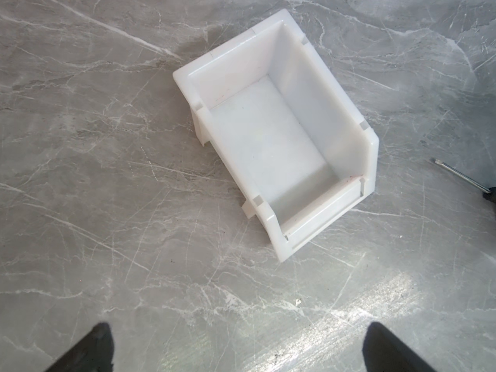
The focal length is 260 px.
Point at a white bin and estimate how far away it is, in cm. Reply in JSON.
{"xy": [292, 138], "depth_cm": 30.1}
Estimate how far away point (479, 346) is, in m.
0.276
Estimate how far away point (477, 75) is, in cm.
33.2
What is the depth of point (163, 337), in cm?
25.7
